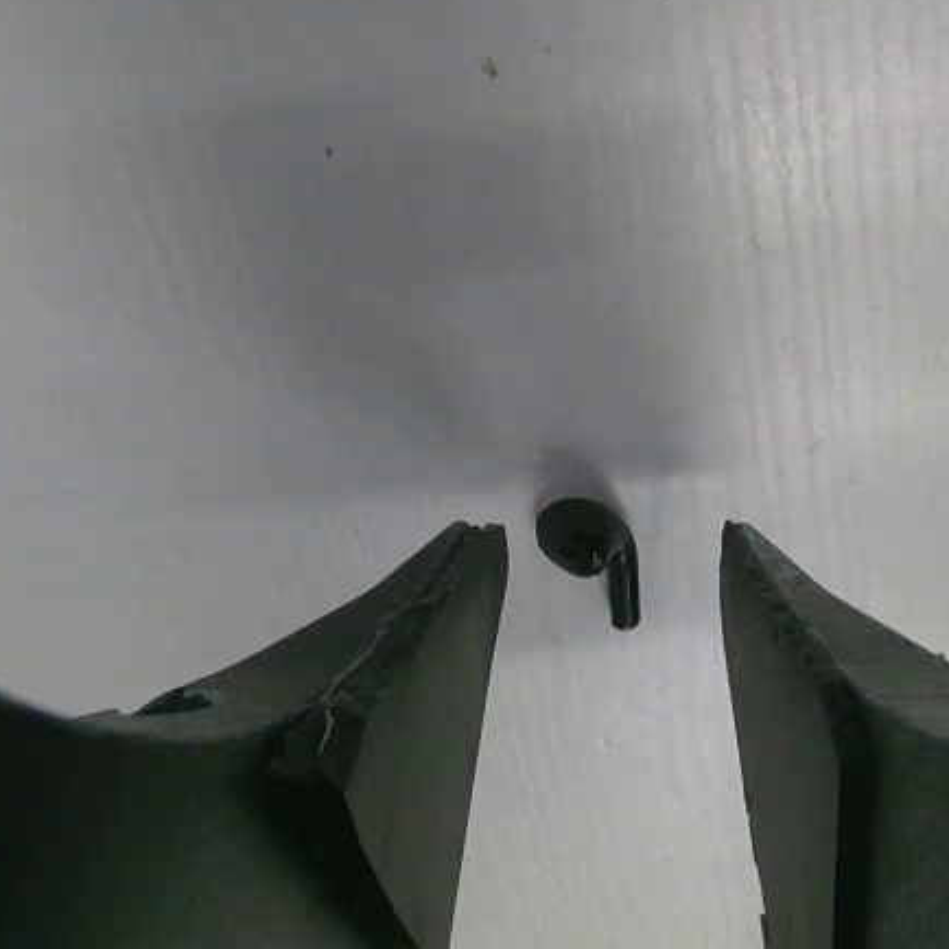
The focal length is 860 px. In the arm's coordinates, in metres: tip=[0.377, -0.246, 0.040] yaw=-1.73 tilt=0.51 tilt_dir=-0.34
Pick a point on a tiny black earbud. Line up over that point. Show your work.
Tiny black earbud: pixel (582, 534)
Spot straight below the gripper: (598, 496)
Offset right in the image ≈ -0.003 m
Offset up in the image ≈ -0.007 m
Image right, in the arm's axes = (cos(yaw), sin(yaw)) = (cos(-1.73), sin(-1.73)) = (-0.159, -0.987)
Image up, in the arm's axes = (-sin(yaw), cos(yaw)) = (0.987, -0.159)
Move = offset right × image right + offset up × image up = -0.003 × (-0.159, -0.987) + (-0.007) × (0.987, -0.159) = (-0.006, 0.004) m
New position = tip + move = (0.377, -0.246) + (-0.006, 0.004) = (0.371, -0.242) m
Length of the move = √((-0.006)² + 0.004²) = 0.007 m
Already lined up (within 0.02 m)? 0.007 < 0.02, so yes
